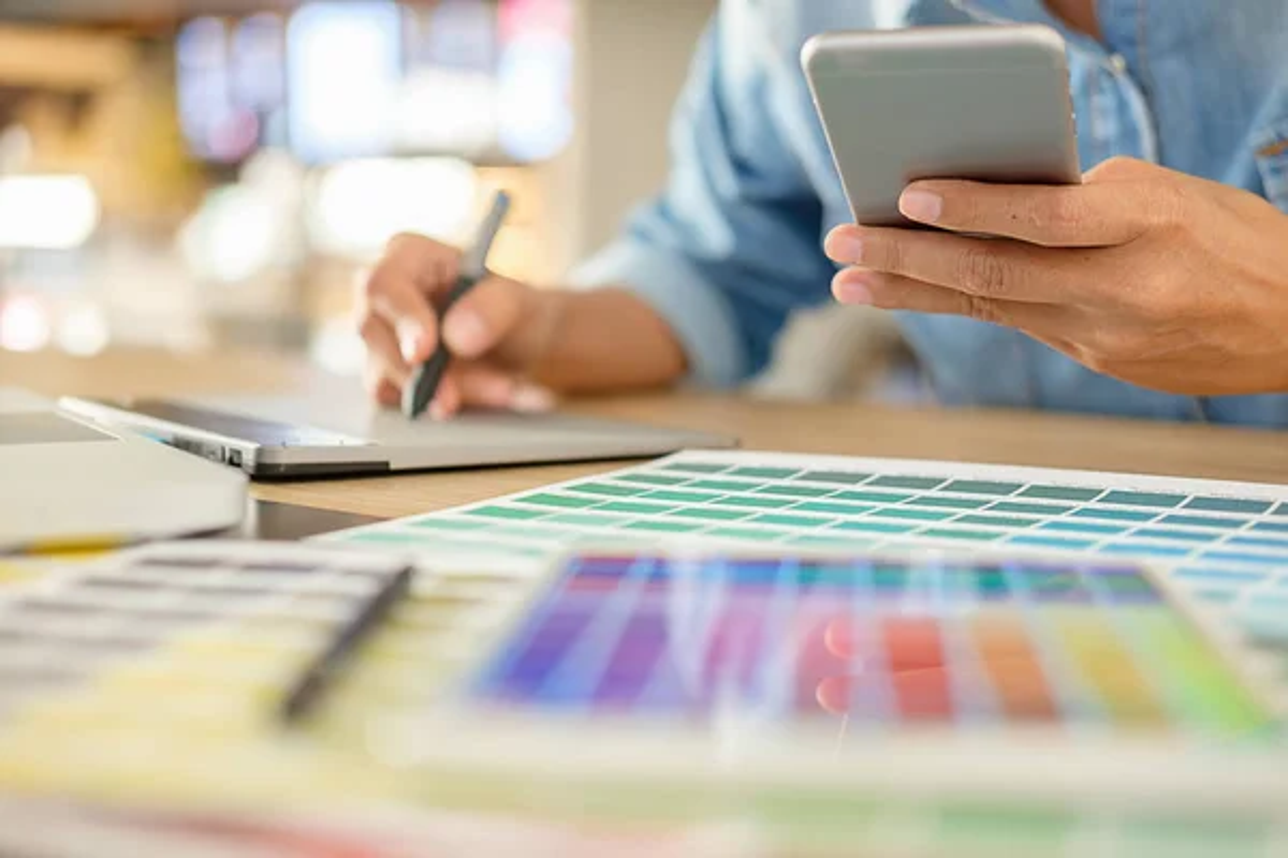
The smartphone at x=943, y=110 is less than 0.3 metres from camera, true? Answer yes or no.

no

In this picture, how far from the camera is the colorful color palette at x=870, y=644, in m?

roughly 0.455 metres

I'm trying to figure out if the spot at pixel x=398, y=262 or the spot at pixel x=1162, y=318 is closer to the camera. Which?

the spot at pixel x=1162, y=318

